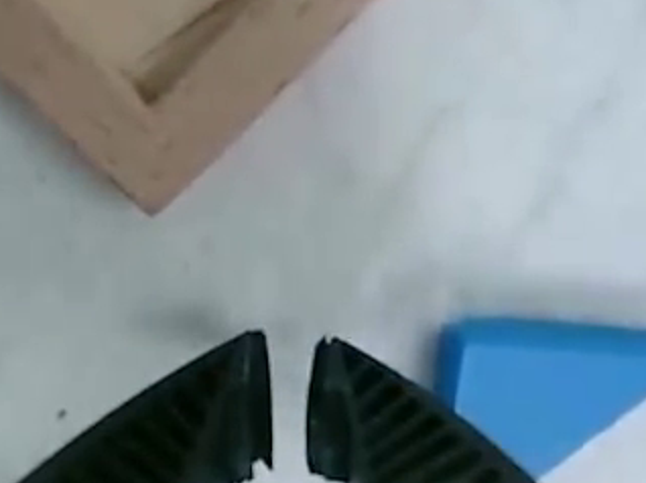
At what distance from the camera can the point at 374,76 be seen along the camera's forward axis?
4.63 inches

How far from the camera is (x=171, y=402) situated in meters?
0.11

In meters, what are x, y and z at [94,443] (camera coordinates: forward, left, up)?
(0.102, 0.026, -0.023)

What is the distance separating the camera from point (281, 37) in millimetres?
111

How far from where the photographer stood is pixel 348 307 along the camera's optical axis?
12.5 centimetres

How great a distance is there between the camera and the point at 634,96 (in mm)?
120

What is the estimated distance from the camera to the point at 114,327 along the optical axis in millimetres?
125

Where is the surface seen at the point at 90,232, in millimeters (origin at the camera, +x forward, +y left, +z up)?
(121, 31, 1)

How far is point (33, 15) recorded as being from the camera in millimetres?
108

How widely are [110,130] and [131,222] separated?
14mm

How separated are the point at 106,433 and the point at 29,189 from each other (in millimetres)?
35

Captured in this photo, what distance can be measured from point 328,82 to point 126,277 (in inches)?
1.47

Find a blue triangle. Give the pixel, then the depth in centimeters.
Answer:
[549, 376], 12.1 centimeters

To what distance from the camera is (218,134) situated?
114 mm
